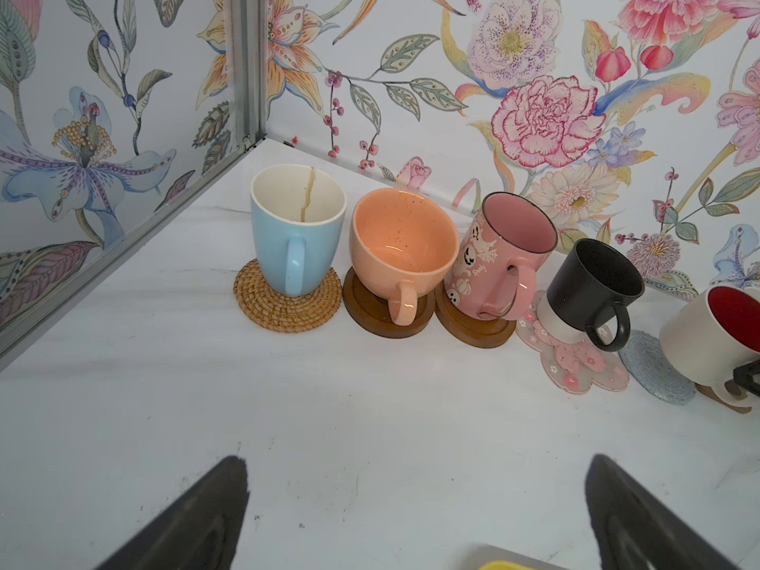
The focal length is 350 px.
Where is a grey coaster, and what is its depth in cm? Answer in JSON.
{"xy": [645, 361], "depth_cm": 47.4}
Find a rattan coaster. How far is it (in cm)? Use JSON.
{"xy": [281, 314], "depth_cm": 34.9}
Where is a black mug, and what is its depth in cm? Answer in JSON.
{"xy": [596, 285], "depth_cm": 38.1}
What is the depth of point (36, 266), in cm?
32.8
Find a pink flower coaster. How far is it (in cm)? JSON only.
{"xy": [579, 366], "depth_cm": 43.5}
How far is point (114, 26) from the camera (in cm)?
32.6
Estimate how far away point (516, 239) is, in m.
0.406
